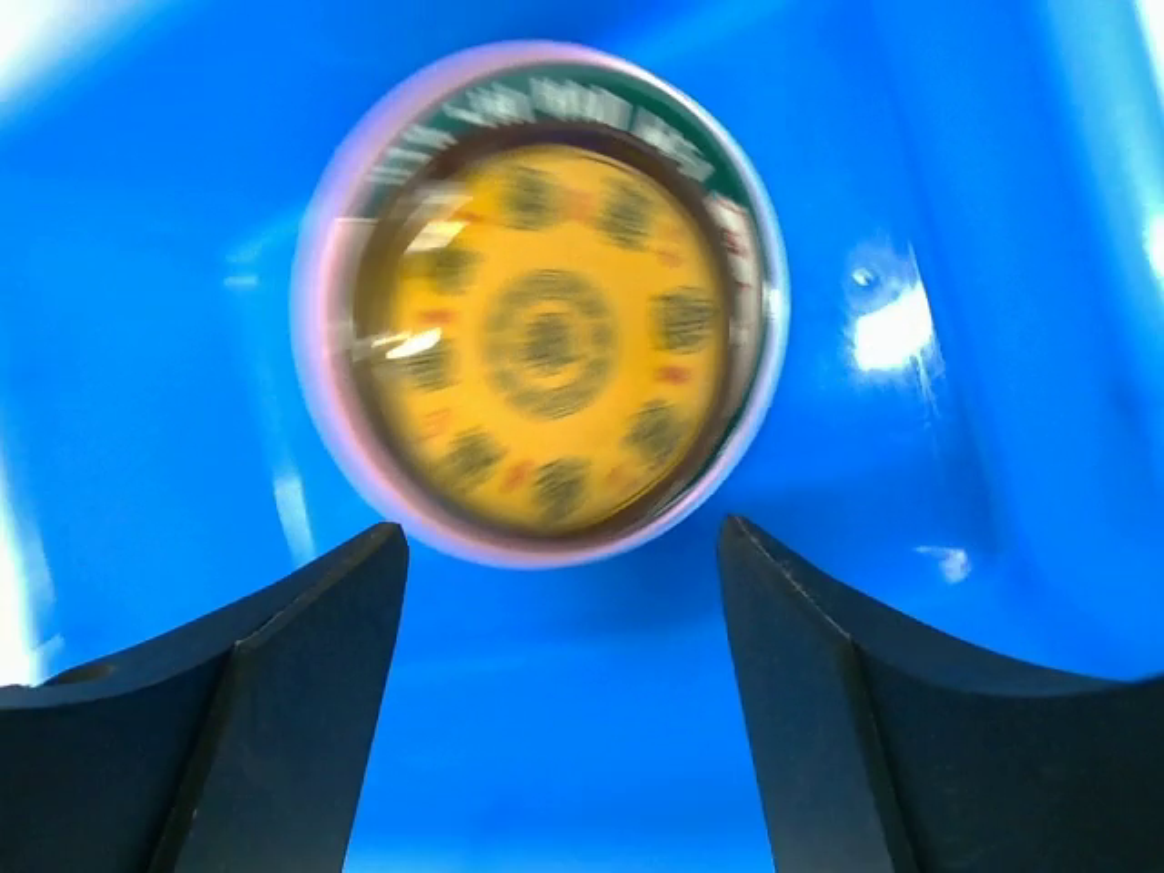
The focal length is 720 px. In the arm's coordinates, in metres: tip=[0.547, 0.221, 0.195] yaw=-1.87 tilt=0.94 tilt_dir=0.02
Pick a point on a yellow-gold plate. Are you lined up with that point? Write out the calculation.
Yellow-gold plate: at (537, 346)
Spot straight below the gripper: (715, 491)
Error right in the image ≈ -0.066 m
Error up in the image ≈ 0.057 m
Image right, in the arm's axes = (cos(yaw), sin(yaw)) = (cos(-1.87), sin(-1.87)) = (-0.295, -0.956)
Image up, in the arm's axes = (-sin(yaw), cos(yaw)) = (0.956, -0.295)
Move = error right × image right + error up × image up = -0.066 × (-0.295, -0.956) + 0.057 × (0.956, -0.295) = (0.074, 0.046) m
New position = tip + move = (0.547, 0.221) + (0.074, 0.046) = (0.621, 0.267) m
Length of the move = √(0.074² + 0.046²) = 0.087 m
Lined up (within 0.02 m)? 0.087 ≥ 0.02, so no
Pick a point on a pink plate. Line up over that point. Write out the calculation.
Pink plate: at (379, 451)
Spot straight below the gripper: (715, 491)
Error right in the image ≈ -0.133 m
Error up in the image ≈ 0.017 m
Image right, in the arm's axes = (cos(yaw), sin(yaw)) = (cos(-1.87), sin(-1.87)) = (-0.295, -0.956)
Image up, in the arm's axes = (-sin(yaw), cos(yaw)) = (0.956, -0.295)
Move = error right × image right + error up × image up = -0.133 × (-0.295, -0.956) + 0.017 × (0.956, -0.295) = (0.055, 0.122) m
New position = tip + move = (0.547, 0.221) + (0.055, 0.122) = (0.602, 0.343) m
Length of the move = √(0.055² + 0.122²) = 0.134 m
Lined up before moving (within 0.02 m)? 0.134 ≥ 0.02, so no
